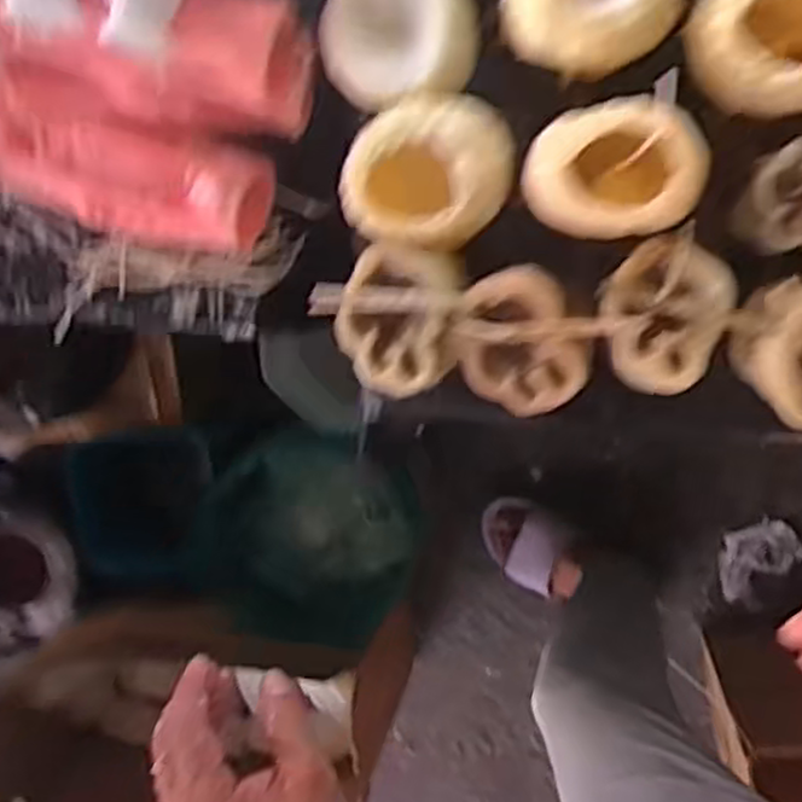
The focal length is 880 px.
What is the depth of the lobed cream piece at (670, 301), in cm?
43.7
